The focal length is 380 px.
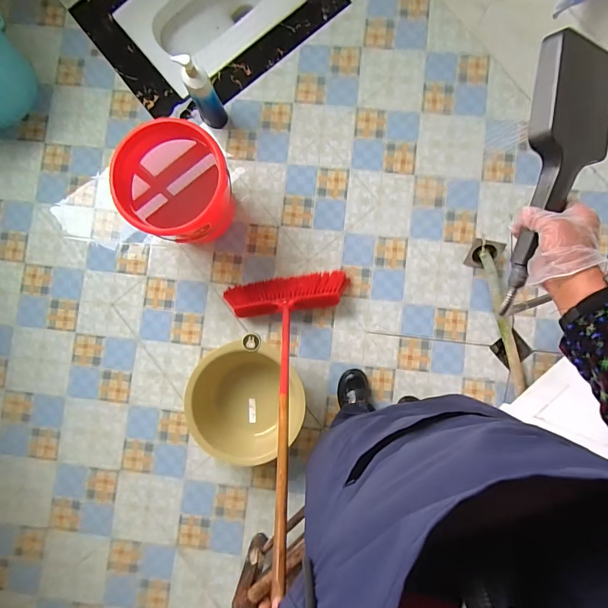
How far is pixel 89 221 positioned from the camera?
1.26 metres

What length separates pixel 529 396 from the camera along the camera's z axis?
1.09 metres

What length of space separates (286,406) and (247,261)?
1.804ft

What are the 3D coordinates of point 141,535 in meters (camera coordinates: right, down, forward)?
(-0.523, 0.744, 1.208)

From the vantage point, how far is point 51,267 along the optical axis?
126.9cm

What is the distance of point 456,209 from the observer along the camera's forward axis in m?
1.21

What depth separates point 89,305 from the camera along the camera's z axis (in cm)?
125.6

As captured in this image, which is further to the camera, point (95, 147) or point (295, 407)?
point (95, 147)

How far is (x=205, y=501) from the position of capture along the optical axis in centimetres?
118.8

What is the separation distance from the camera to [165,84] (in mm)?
1279

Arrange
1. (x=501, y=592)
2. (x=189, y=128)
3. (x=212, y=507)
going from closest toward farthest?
(x=501, y=592) → (x=189, y=128) → (x=212, y=507)

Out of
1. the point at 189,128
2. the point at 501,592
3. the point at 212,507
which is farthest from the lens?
the point at 212,507

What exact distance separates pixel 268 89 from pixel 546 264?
1.15 m

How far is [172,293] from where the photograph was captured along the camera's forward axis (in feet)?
4.08

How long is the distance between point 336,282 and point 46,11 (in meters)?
1.36

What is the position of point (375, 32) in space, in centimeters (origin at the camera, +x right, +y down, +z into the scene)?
(23.8, -90.4, 125.2)

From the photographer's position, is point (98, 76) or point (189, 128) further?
point (98, 76)

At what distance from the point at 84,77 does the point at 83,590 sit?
1.70 m

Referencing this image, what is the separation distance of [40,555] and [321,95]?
1776mm

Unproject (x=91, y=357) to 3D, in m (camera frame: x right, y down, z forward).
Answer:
(-0.702, 0.176, 1.244)

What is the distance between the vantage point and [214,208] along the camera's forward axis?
103.1cm

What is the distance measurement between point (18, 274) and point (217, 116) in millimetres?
844

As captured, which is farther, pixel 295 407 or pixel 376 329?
pixel 376 329
